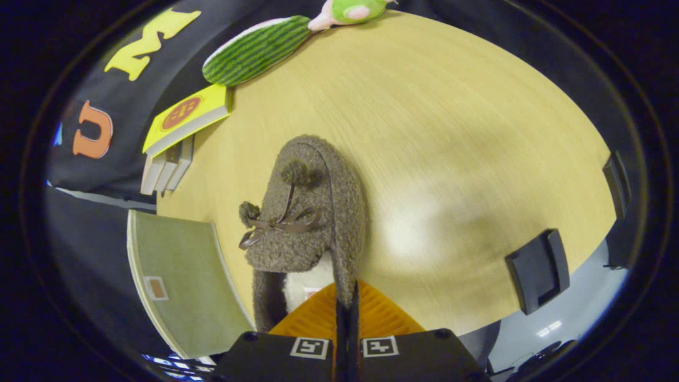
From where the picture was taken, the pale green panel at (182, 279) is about 20.8cm away.
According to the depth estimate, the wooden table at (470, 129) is 16.2cm from the camera.
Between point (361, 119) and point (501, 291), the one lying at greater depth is point (361, 119).
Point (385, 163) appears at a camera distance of 19.9cm.
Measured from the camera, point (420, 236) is 16.2cm away.
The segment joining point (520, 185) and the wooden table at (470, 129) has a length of 7.8cm.
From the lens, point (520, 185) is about 12.6cm away.
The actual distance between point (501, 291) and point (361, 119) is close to 25.0cm.
